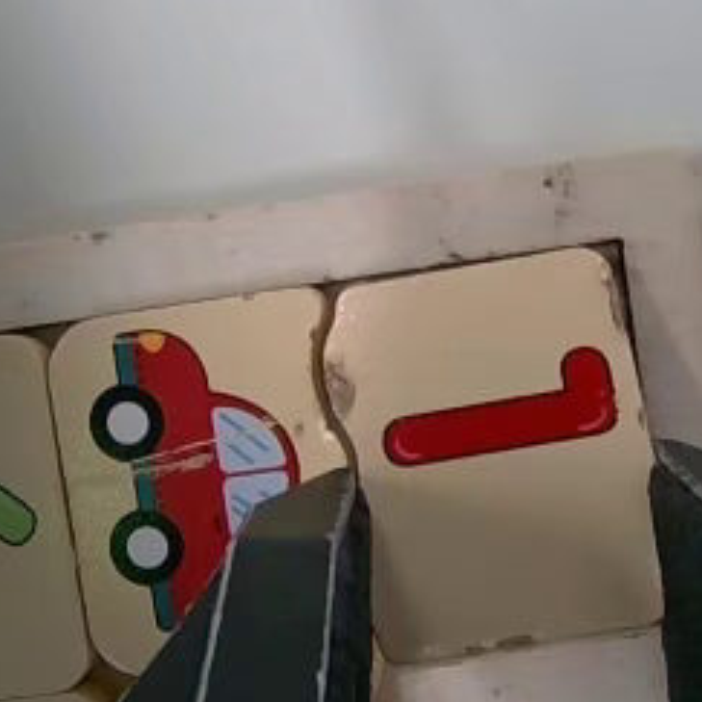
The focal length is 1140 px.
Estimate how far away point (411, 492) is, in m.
0.109
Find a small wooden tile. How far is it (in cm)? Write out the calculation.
Location: (192, 417)
Edge pixels: (74, 502), (346, 459)
Size in the image = √((346 − 74)² + (502 − 459)²) = 275 px
Physical size ≈ 2.7 cm
Distance from the camera = focal length × physical size ÷ size in the image = 1140 × 2.7 ÷ 275 = 11.2 cm
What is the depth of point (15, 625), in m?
0.114
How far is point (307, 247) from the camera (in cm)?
11.1
